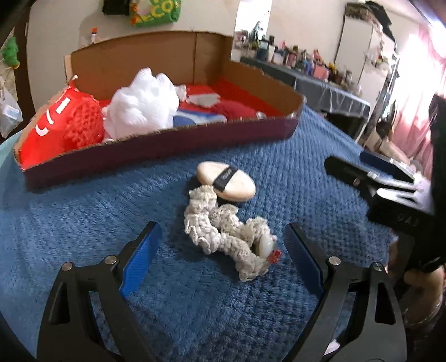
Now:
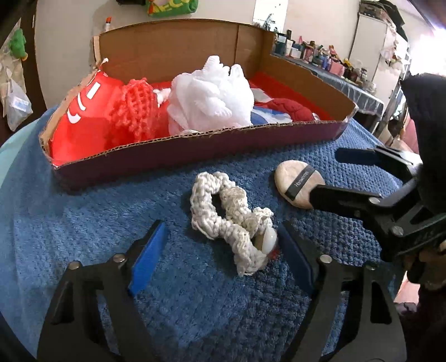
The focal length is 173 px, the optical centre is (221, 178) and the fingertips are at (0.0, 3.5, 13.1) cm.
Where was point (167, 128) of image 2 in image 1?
[103, 137]
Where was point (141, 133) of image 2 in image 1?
[82, 143]
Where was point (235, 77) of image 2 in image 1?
[160, 87]
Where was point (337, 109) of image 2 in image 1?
[286, 106]
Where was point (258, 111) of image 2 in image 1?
[191, 115]
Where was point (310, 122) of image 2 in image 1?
[233, 121]
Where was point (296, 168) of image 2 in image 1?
[219, 166]
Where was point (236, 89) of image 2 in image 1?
[158, 98]
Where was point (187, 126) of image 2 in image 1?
[114, 135]
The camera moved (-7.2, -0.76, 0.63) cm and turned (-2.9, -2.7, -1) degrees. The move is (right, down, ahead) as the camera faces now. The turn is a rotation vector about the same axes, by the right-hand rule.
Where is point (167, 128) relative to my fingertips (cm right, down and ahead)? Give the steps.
Same point in image 1: (103, 137)
Lens distortion: too large to triangulate
Depth by eye: about 16.3 cm
Right of the camera: about -5.4 cm
Down from the camera: about -5.0 cm
From the fingertips = (right, down, depth) - fingertips = (-5.4, -5.0, 16.3) - (0.0, 3.5, 13.1) = (-5.4, -8.5, 3.2) cm
Between the fingers? no
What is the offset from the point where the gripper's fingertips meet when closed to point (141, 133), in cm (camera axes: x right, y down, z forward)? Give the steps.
Same point in image 1: (82, 143)
Lens distortion: too large to triangulate
Depth by eye: about 13.7 cm
Right of the camera: about -7.0 cm
Down from the camera: about -3.9 cm
From the fingertips = (right, down, depth) - fingertips = (-7.0, -3.9, 13.7) - (0.0, 3.5, 13.1) = (-7.0, -7.4, 0.6) cm
Between the fingers? no
